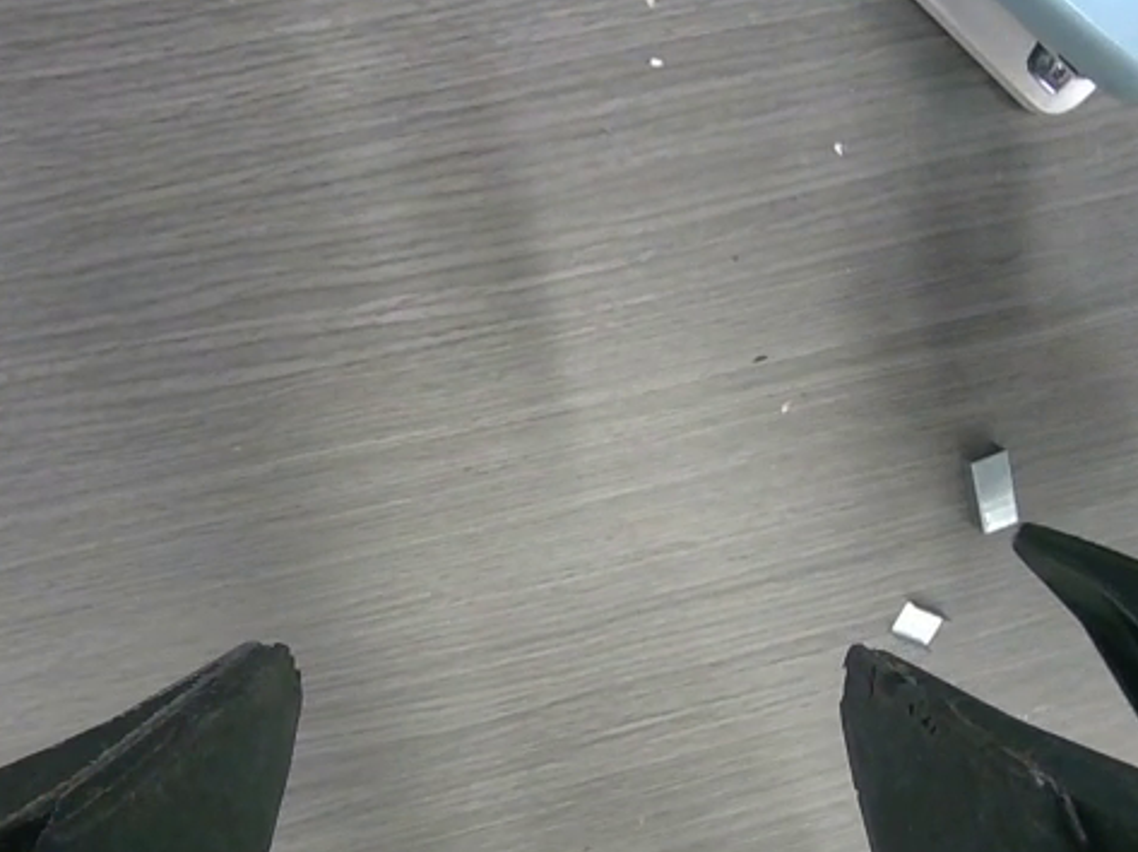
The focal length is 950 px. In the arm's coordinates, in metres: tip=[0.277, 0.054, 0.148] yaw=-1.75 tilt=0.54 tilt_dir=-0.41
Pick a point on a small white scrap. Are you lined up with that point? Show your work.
Small white scrap: at (917, 624)
Going straight down, the gripper lands at: (506, 449)
Gap right in the image: about 0.137 m
Gap up in the image: about -0.067 m
Image right, in the arm's axes = (cos(yaw), sin(yaw)) = (cos(-1.75), sin(-1.75)) = (-0.178, -0.984)
Image up, in the arm's axes = (-sin(yaw), cos(yaw)) = (0.984, -0.178)
Move = gap right * image right + gap up * image up = 0.137 * (-0.178, -0.984) + (-0.067) * (0.984, -0.178) = (-0.090, -0.123) m
New position = tip + move = (0.277, 0.054) + (-0.090, -0.123) = (0.187, -0.069) m
Length of the move = sqrt((-0.090)^2 + (-0.123)^2) = 0.152 m
Lined up (within 0.02 m)? 0.152 >= 0.02, so no
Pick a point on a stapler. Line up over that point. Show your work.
Stapler: at (1062, 34)
Going straight down, the gripper lands at: (506, 449)
Gap right in the image: about 0.126 m
Gap up in the image: about 0.104 m
Image right, in the arm's axes = (cos(yaw), sin(yaw)) = (cos(-1.75), sin(-1.75)) = (-0.178, -0.984)
Image up, in the arm's axes = (-sin(yaw), cos(yaw)) = (0.984, -0.178)
Move = gap right * image right + gap up * image up = 0.126 * (-0.178, -0.984) + 0.104 * (0.984, -0.178) = (0.080, -0.142) m
New position = tip + move = (0.277, 0.054) + (0.080, -0.142) = (0.357, -0.088) m
Length of the move = sqrt(0.080^2 + (-0.142)^2) = 0.163 m
Lined up already (within 0.02 m)? 0.163 >= 0.02, so no
